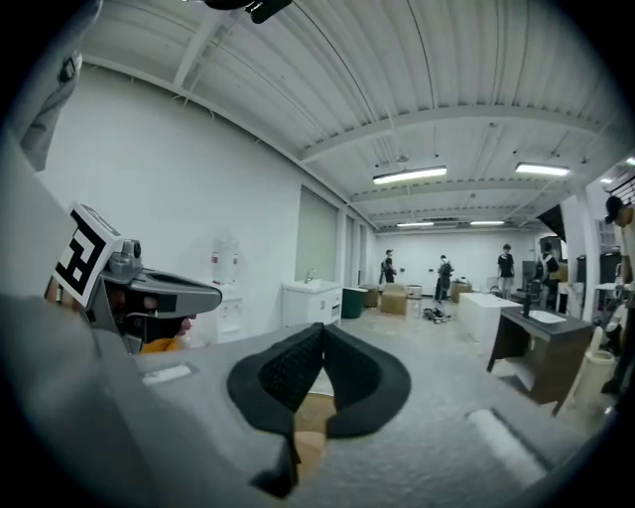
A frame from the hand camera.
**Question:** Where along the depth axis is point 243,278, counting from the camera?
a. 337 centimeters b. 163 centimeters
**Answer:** b

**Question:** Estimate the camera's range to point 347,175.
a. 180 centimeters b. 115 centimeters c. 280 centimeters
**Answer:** c

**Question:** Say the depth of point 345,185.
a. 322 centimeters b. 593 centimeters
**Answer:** a

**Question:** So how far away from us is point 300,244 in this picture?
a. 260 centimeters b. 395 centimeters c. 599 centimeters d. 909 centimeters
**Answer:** a

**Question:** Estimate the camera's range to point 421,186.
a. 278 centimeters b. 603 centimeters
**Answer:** a

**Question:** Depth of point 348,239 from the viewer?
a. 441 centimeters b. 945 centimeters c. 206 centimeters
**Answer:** a

